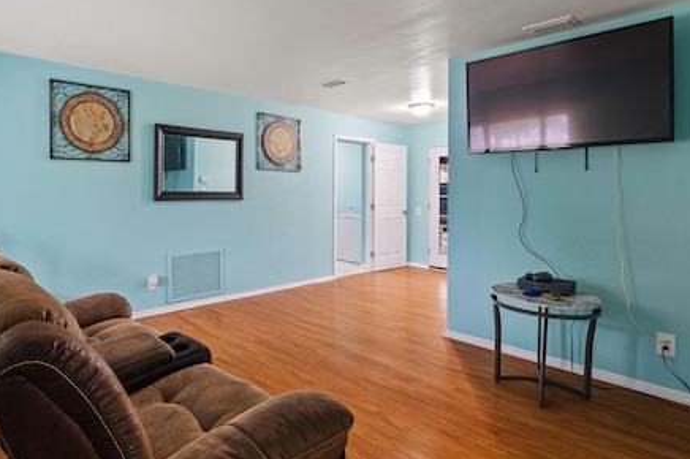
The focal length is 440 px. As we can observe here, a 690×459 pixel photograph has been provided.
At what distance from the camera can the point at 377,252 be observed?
22.6 feet

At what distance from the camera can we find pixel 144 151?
4.09m

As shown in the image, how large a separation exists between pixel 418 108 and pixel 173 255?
3344 millimetres

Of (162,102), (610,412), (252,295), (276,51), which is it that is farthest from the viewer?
(252,295)

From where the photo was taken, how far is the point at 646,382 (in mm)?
3051

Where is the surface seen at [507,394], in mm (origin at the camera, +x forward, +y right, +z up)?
(2927, 965, -994)

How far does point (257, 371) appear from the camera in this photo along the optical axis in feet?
10.1

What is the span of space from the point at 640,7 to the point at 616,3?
0.60 feet

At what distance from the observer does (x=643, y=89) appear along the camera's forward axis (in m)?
2.75

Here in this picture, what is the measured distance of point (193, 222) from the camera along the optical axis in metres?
4.56

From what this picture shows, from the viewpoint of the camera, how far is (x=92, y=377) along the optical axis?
0.86m

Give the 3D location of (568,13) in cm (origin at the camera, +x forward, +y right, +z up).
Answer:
(282, 137, 136)

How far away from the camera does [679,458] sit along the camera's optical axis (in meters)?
2.35

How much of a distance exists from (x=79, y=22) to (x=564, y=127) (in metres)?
3.27

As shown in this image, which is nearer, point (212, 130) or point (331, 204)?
point (212, 130)

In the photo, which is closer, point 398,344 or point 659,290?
point 659,290

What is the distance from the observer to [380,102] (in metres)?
5.31

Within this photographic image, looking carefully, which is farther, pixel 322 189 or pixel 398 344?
pixel 322 189

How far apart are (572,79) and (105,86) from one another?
376cm

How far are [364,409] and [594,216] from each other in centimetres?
197

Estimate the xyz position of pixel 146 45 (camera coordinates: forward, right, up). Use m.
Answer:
(3.07, -1.51, 1.40)

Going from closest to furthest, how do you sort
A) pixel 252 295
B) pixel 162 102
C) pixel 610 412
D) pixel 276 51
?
pixel 610 412 → pixel 276 51 → pixel 162 102 → pixel 252 295

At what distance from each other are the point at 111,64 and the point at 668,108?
4.00 meters
